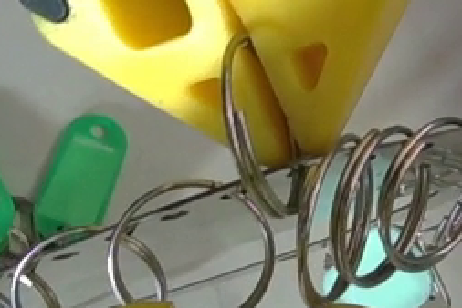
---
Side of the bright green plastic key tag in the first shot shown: left.
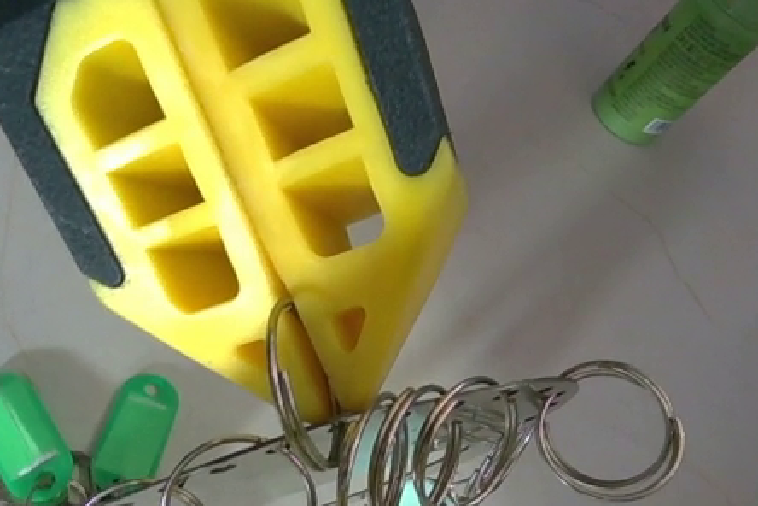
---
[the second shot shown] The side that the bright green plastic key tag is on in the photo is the left.
